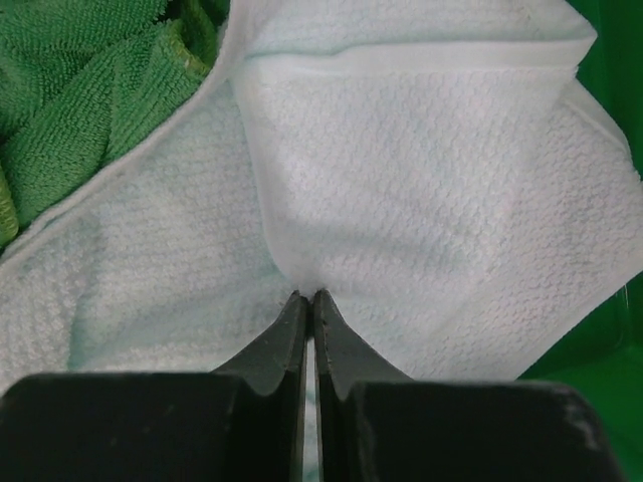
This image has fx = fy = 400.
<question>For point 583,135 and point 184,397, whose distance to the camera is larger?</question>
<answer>point 583,135</answer>
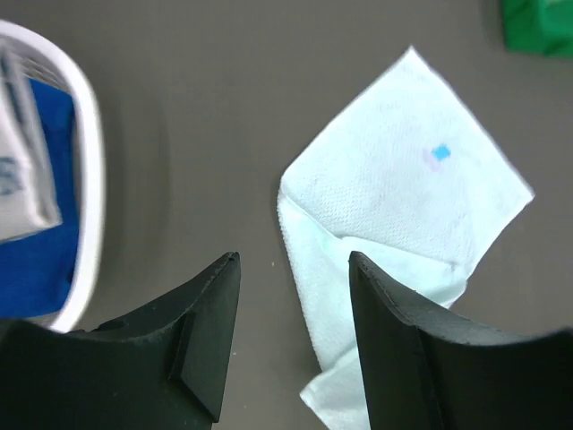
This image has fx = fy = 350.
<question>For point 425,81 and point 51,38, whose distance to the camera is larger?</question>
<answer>point 425,81</answer>
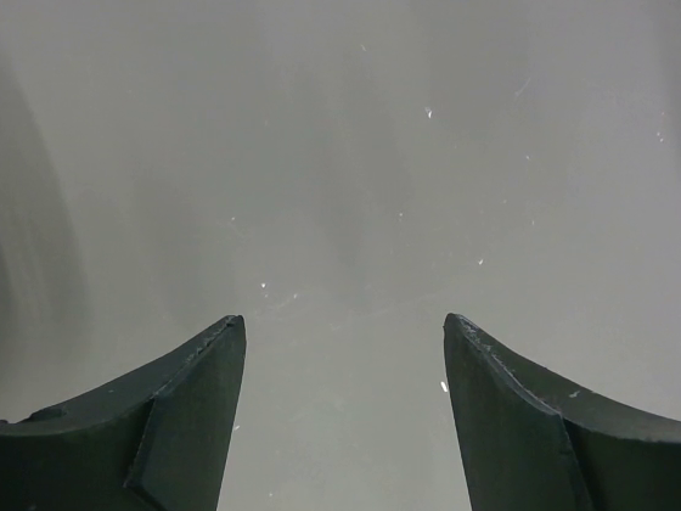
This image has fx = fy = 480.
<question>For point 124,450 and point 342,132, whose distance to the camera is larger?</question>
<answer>point 342,132</answer>
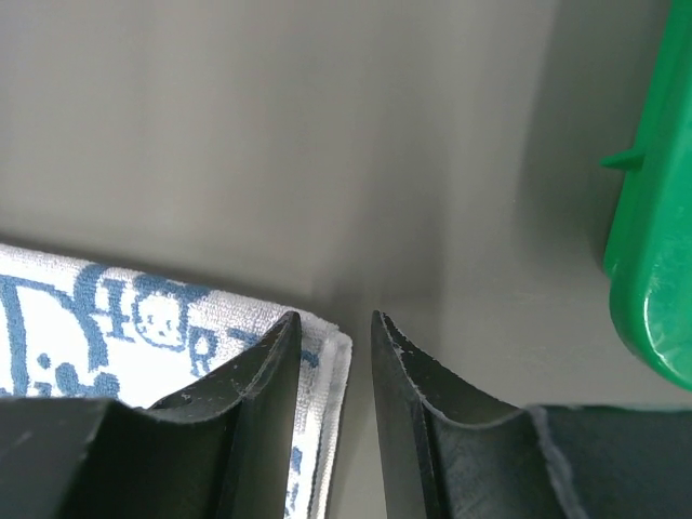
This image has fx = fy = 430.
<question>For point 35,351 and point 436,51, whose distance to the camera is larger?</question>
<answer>point 35,351</answer>
